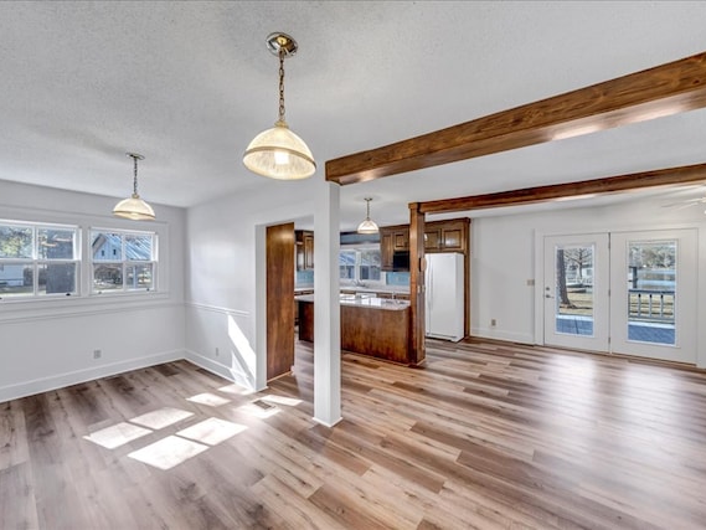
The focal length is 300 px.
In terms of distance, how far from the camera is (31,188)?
3.56 metres

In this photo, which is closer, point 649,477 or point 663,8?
point 663,8

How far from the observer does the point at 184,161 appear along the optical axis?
110 inches

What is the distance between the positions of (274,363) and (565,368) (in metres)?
4.11

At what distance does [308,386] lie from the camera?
375 centimetres

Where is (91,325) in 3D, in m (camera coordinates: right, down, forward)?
(-3.52, 0.82, 4.02)

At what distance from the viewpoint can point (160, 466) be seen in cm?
228

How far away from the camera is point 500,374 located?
4.07 m

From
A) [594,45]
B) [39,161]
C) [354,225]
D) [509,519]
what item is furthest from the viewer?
[354,225]

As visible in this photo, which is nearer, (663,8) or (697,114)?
(663,8)

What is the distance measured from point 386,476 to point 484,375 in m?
2.41

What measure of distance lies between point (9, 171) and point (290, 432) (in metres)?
3.87

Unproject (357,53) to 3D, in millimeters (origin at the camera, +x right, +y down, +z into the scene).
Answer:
(22, -972, 1376)

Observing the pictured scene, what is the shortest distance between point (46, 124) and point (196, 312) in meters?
3.09

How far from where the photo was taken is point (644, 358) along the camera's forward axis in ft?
15.1

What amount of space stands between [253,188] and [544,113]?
9.82 ft

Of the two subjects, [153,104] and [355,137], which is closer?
[153,104]

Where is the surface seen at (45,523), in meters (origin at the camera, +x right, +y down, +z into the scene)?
(-1.84, 1.54, 1.79)

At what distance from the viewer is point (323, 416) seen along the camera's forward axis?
9.38ft

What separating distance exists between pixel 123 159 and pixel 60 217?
1.98 m

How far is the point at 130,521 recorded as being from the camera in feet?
5.86

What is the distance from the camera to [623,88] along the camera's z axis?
1563 mm

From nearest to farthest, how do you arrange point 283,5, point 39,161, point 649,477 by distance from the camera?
point 283,5 < point 649,477 < point 39,161
